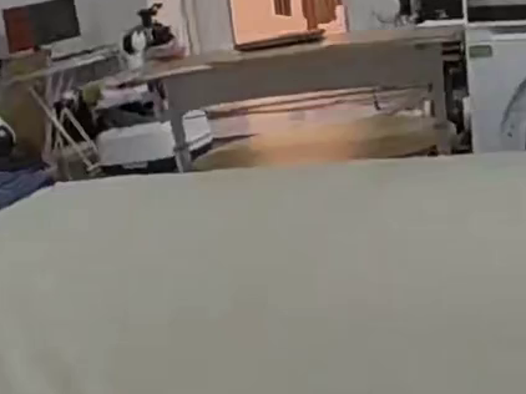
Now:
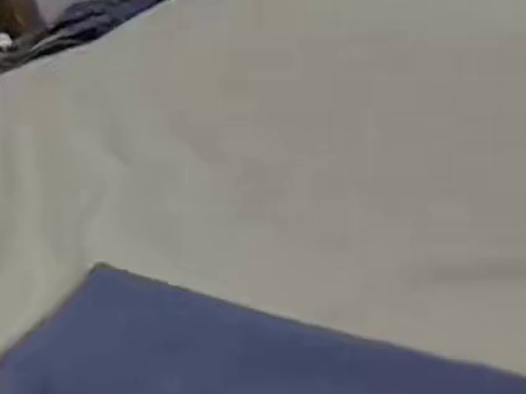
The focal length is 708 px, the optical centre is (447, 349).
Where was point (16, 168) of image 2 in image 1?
out of view
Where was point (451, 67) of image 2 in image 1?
[290, 334]
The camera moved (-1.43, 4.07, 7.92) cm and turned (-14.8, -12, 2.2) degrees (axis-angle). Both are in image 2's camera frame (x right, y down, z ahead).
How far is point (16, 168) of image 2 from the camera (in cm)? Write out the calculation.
In image 1: out of view, so can't triangulate
Depth by eye ≈ 55.8 cm
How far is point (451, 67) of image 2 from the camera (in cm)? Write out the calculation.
In image 1: (290, 334)
Lens distortion: too large to triangulate
Depth by eye ≈ 45.5 cm
